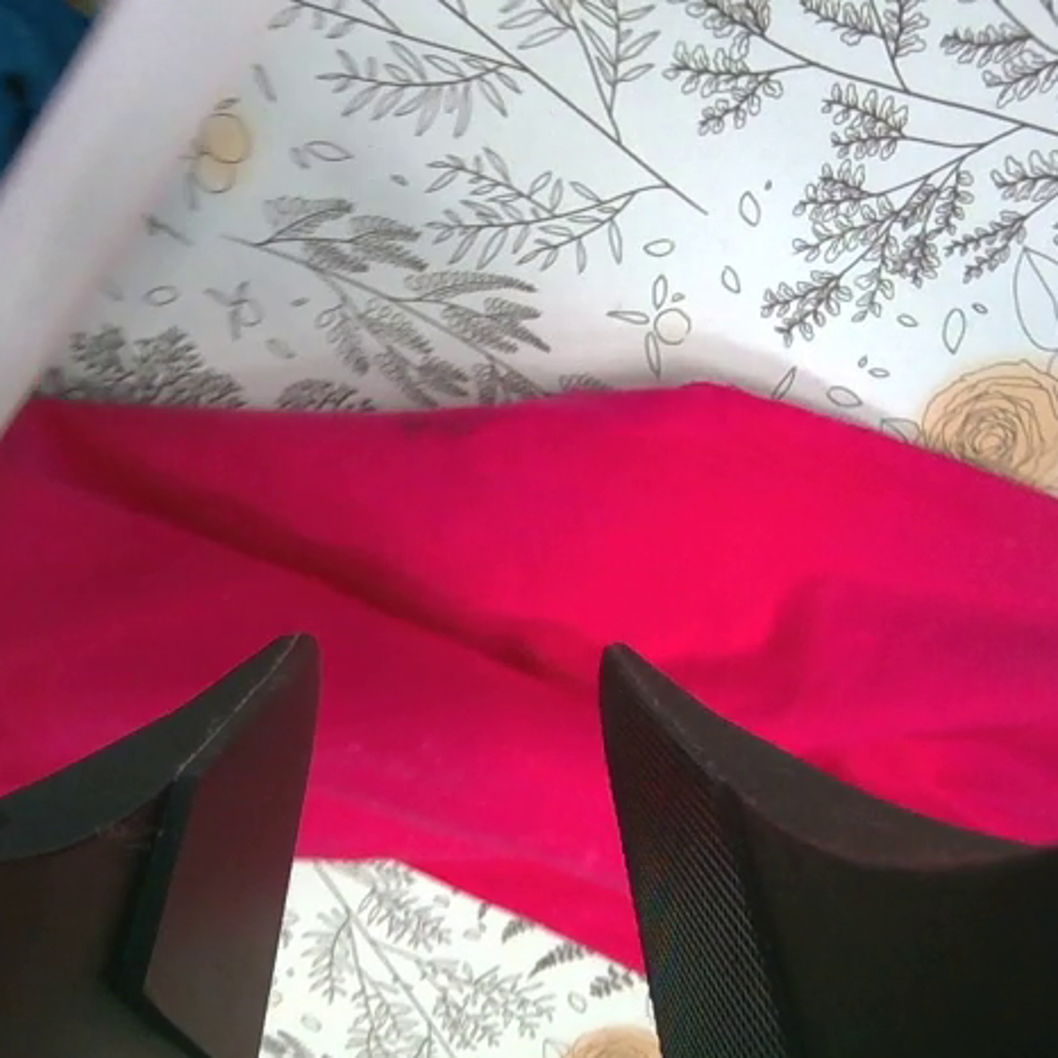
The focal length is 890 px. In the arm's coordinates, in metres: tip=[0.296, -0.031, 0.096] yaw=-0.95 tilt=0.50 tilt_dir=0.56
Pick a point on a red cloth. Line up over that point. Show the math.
Red cloth: at (934, 630)
Spot straight below the gripper: (446, 534)
Gap right in the image: about 0.123 m
Gap up in the image: about -0.028 m
Image right, in the arm's axes = (cos(yaw), sin(yaw)) = (cos(-0.95), sin(-0.95)) = (0.582, -0.813)
Image up, in the arm's axes = (-sin(yaw), cos(yaw)) = (0.813, 0.582)
Move = gap right * image right + gap up * image up = 0.123 * (0.582, -0.813) + (-0.028) * (0.813, 0.582) = (0.049, -0.116) m
New position = tip + move = (0.296, -0.031) + (0.049, -0.116) = (0.345, -0.147) m
Distance to move = sqrt(0.049^2 + (-0.116)^2) = 0.126 m
Already lined up (within 0.02 m)? 0.126 >= 0.02, so no
